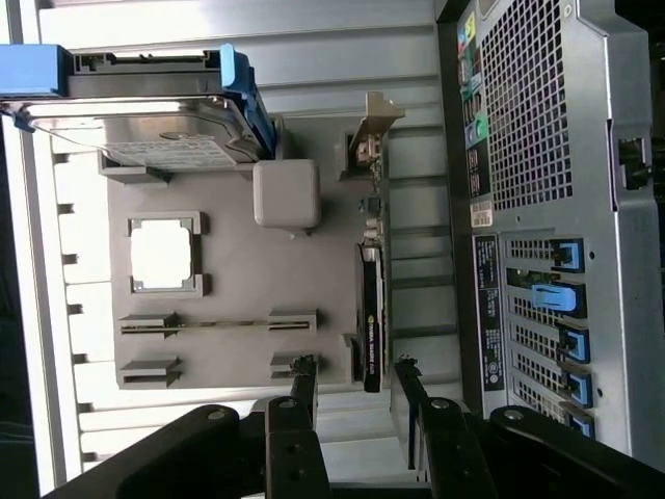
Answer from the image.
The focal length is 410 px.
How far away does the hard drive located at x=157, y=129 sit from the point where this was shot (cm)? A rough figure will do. That's 20 centimeters.
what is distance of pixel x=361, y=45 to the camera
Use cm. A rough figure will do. I'd say 32 centimeters.
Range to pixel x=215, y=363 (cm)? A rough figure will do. That's 32 centimeters.
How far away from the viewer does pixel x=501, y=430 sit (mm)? Roughly 94 millimeters from the viewpoint.
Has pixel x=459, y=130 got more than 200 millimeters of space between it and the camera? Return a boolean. true
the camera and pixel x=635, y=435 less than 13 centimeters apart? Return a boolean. false
